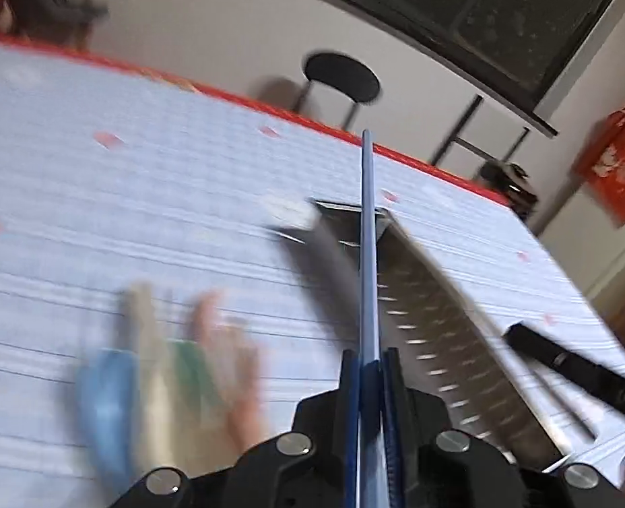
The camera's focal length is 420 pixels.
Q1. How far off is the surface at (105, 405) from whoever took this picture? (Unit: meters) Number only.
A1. 0.167

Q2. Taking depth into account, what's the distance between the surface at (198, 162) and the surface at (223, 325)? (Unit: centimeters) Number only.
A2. 19.8

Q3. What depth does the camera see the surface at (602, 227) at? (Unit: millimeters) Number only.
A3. 1626

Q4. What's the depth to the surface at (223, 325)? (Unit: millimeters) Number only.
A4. 259

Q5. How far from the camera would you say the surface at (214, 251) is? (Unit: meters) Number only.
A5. 0.308

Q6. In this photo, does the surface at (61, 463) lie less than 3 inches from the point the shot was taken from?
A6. no

